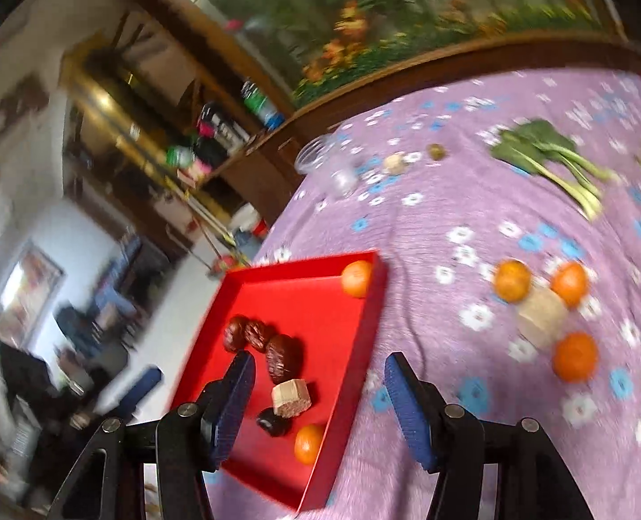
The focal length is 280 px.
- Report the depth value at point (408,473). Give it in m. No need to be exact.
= 0.14
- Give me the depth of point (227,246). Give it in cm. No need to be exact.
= 236
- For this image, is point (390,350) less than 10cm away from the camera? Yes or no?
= no
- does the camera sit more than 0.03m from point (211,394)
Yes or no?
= yes
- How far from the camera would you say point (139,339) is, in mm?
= 2814
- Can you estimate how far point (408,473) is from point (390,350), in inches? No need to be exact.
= 4
